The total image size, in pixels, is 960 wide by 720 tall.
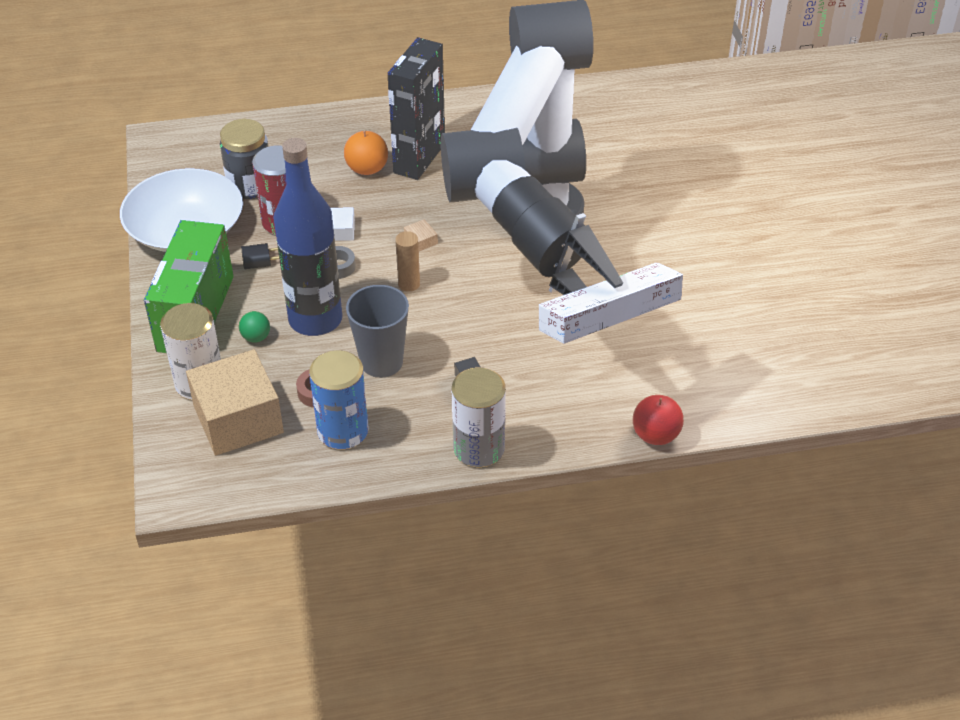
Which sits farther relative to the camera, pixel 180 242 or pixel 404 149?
pixel 404 149

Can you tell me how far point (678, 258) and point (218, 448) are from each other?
0.720m

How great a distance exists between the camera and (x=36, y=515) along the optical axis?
2622mm

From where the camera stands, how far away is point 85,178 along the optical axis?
3276 millimetres

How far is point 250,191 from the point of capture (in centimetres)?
217.1

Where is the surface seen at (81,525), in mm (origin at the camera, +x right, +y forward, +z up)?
(-718, 2606, -298)

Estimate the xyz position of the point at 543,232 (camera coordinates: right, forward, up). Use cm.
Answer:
(7.8, 176.7, 15.6)

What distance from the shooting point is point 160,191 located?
7.098 feet

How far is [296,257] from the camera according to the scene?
188.4 cm

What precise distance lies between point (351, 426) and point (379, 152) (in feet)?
1.785

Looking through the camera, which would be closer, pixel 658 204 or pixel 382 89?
pixel 658 204

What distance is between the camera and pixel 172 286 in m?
1.912

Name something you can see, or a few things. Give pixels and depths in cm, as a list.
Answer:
- can [339,399]: 177.5 cm

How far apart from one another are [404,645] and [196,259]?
2.701 ft

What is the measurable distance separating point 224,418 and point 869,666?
1.216m

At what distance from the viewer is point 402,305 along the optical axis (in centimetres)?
190.1

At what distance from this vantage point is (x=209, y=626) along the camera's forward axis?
245.9cm
